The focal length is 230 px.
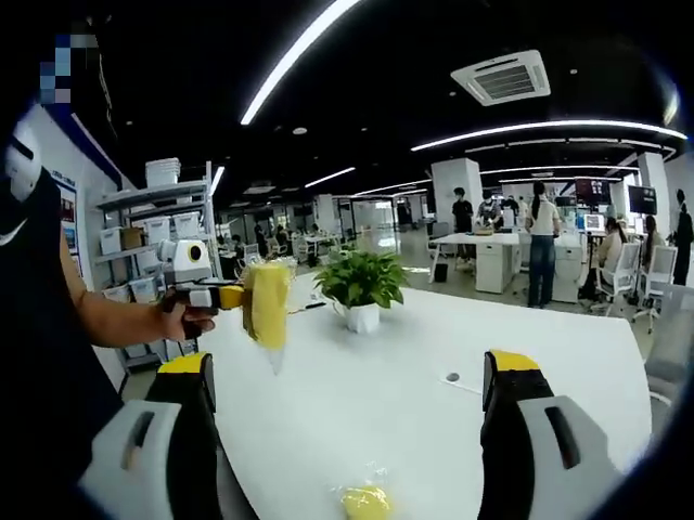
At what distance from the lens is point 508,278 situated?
113.34 inches

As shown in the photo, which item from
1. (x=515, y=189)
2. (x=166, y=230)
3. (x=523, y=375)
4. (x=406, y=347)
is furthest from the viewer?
(x=515, y=189)

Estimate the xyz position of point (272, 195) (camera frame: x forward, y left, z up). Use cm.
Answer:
(596.6, 210.9, 169.6)

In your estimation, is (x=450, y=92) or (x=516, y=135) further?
(x=516, y=135)

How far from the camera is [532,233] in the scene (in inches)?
79.17

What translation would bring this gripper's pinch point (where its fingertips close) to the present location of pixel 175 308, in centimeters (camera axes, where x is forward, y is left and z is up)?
(14.2, 27.6, -2.4)

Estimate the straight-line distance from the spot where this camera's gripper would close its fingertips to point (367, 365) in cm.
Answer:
63.3

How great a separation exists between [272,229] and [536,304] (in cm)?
605.9

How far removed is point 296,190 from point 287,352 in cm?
590.3

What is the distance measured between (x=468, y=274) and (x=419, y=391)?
4044 mm

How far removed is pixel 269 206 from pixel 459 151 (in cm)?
518.1

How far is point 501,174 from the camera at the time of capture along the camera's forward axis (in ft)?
17.102

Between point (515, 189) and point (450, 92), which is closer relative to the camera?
point (450, 92)

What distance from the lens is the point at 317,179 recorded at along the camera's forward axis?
18.675 feet

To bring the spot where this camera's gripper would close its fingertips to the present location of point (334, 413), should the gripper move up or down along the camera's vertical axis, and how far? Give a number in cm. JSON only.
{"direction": "down", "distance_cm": 34.1}

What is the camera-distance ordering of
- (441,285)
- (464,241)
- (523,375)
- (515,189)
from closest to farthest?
(523,375)
(464,241)
(441,285)
(515,189)

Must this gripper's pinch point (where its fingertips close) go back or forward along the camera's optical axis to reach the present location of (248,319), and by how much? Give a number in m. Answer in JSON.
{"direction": "forward", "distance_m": 0.115}

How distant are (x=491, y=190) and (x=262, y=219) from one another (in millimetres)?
6635

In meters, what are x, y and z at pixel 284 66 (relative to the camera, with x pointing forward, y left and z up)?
(1.470, 0.576, 1.711)

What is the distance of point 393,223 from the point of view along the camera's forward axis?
603.1 cm

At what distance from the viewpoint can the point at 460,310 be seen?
0.994 m

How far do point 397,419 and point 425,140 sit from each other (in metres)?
4.587

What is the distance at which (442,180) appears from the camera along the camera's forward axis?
5329mm

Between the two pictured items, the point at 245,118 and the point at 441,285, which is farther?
the point at 441,285

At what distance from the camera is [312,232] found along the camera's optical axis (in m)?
6.232

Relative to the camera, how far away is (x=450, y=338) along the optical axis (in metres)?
0.765

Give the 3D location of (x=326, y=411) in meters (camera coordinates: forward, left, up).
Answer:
(0.488, 0.056, -0.397)
